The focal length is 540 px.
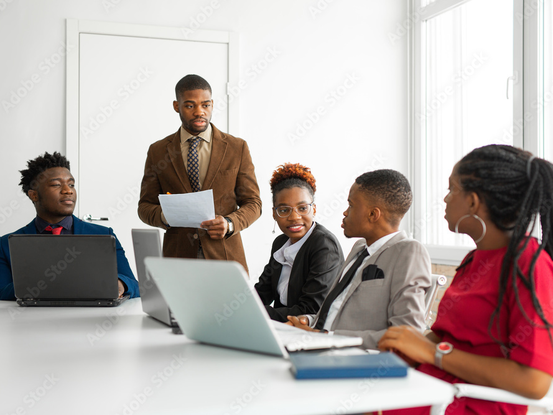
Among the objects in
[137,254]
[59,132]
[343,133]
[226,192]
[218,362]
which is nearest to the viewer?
[218,362]

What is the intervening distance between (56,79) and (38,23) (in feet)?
1.17

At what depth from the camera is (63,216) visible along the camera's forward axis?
2421 mm

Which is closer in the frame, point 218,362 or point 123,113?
point 218,362

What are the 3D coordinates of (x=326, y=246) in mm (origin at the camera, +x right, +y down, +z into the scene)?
(195, 149, 2090)

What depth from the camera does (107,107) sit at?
3.51 metres

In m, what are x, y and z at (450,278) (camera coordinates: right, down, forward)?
(1.17, 0.48, 3.61)

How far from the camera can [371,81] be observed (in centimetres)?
414

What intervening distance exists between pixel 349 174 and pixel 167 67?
153 cm

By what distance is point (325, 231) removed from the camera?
7.22 ft

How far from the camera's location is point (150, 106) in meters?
3.59

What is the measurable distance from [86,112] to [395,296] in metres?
2.65

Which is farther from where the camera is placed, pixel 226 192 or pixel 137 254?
pixel 226 192

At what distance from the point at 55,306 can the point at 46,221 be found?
68 centimetres

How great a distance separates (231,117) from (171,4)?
848 mm

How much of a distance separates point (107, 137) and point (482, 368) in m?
2.94

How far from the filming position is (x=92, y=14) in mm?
3491

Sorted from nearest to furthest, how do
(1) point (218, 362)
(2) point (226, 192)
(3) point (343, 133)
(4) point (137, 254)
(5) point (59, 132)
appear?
(1) point (218, 362) → (4) point (137, 254) → (2) point (226, 192) → (5) point (59, 132) → (3) point (343, 133)

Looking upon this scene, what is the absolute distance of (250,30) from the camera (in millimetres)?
3820

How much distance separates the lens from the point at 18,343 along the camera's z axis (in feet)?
4.06

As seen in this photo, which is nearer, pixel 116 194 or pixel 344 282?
pixel 344 282

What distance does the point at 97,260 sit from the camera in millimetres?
1707

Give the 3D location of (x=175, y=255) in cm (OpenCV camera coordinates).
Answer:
(-47, 22, 253)
